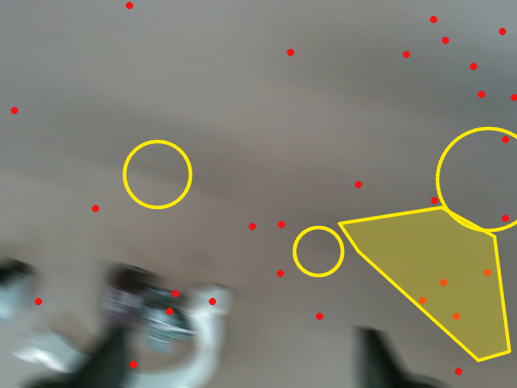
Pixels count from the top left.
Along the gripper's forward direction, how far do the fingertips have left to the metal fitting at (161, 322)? about 148 mm
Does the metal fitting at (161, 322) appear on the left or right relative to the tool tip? left
